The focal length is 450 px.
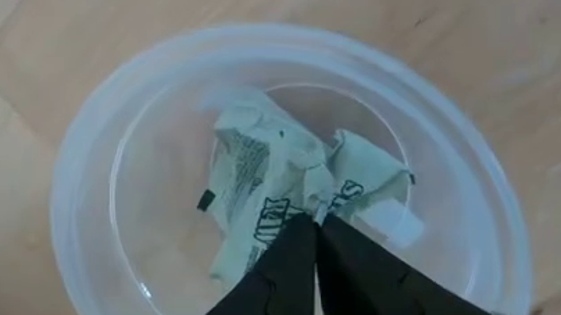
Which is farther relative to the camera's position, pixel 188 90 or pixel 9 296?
pixel 9 296

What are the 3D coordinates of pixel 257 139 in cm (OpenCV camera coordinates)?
(-0.6, -0.5, 11.9)

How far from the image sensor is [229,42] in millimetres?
135

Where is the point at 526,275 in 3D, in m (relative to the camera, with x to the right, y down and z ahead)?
(0.073, 0.035, 0.136)

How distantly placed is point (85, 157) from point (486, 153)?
0.422 ft

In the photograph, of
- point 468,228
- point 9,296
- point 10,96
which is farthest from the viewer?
point 9,296

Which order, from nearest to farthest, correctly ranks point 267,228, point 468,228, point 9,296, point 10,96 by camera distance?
1. point 267,228
2. point 468,228
3. point 10,96
4. point 9,296

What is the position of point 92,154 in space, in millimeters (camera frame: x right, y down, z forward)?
(-65, -1, 153)

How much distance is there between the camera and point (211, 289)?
16.5 centimetres

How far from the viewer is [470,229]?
0.136 meters

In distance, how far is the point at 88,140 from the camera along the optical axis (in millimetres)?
154

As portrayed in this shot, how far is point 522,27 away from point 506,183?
43 millimetres

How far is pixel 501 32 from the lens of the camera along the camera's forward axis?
0.118 metres

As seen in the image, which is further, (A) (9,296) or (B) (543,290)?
(A) (9,296)

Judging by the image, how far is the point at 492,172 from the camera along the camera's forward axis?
0.423ft

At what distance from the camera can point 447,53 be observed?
0.123 metres

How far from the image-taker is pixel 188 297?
16.6 cm

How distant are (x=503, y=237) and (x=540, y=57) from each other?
5.3 cm

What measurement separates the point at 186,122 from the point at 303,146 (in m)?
0.047

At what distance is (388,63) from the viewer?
0.417 feet

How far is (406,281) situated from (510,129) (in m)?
0.075

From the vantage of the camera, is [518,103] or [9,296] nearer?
[518,103]
